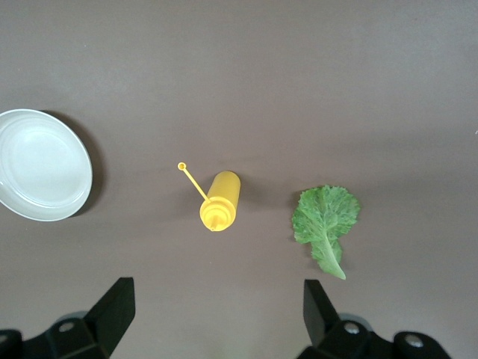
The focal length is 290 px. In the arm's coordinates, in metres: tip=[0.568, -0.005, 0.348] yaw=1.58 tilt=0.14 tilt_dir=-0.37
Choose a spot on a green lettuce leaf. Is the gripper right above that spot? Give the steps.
Green lettuce leaf: at (325, 225)
Spot straight below the gripper: (243, 165)
Offset right in the picture ≈ 0.140 m
Offset up in the picture ≈ -0.101 m
Picture right, in the arm's axes = (cos(yaw), sin(yaw)) = (cos(1.58), sin(1.58)) = (-0.009, 1.000)
Picture up, in the arm's axes = (-sin(yaw), cos(yaw)) = (-1.000, -0.009)
Move = offset right · picture right + offset up · picture up = 0.140 · (-0.009, 1.000) + (-0.101) · (-1.000, -0.009) = (0.100, 0.141) m
New position = tip + move = (0.568, -0.005) + (0.100, 0.141) = (0.668, 0.136) m
Distance to move = √(0.100² + 0.141²) = 0.173 m
Lined up (within 0.02 m)? 0.173 ≥ 0.02, so no
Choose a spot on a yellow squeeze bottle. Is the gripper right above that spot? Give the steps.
Yellow squeeze bottle: at (220, 200)
Spot straight below the gripper: (243, 165)
Offset right in the picture ≈ -0.024 m
Offset up in the picture ≈ -0.019 m
Picture right, in the arm's axes = (cos(yaw), sin(yaw)) = (cos(1.58), sin(1.58)) = (-0.009, 1.000)
Picture up, in the arm's axes = (-sin(yaw), cos(yaw)) = (-1.000, -0.009)
Move = offset right · picture right + offset up · picture up = -0.024 · (-0.009, 1.000) + (-0.019) · (-1.000, -0.009) = (0.019, -0.024) m
New position = tip + move = (0.568, -0.005) + (0.019, -0.024) = (0.587, -0.029) m
Distance to move = √(0.019² + (-0.024)²) = 0.031 m
Lined up (within 0.02 m)? 0.031 ≥ 0.02, so no
